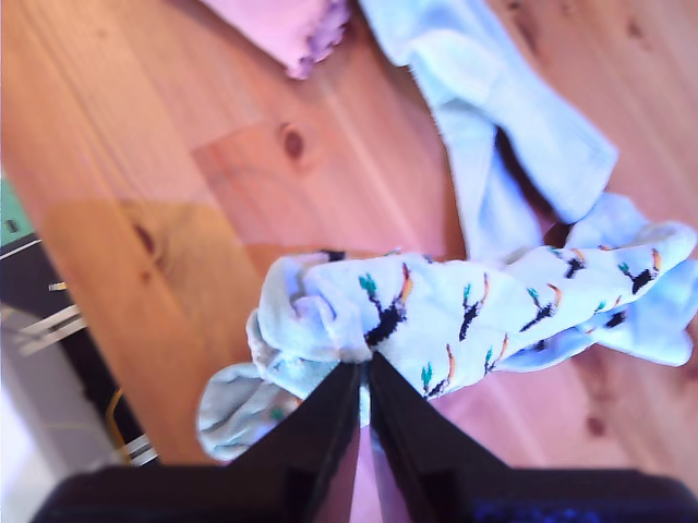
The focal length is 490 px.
The camera sees the surface at [289, 189] at a depth of 28.1 centimeters.
The surface at [63, 148] is at a depth of 25.9 centimeters.
The range from the camera to the surface at [563, 84] is 33.3 centimeters.
The surface at [259, 391] lies at roughly 24.5 centimeters from the camera.
The distance from the camera to the surface at [179, 56] is 28.0 centimeters.
The surface at [608, 317] is at a depth of 28.6 centimeters.
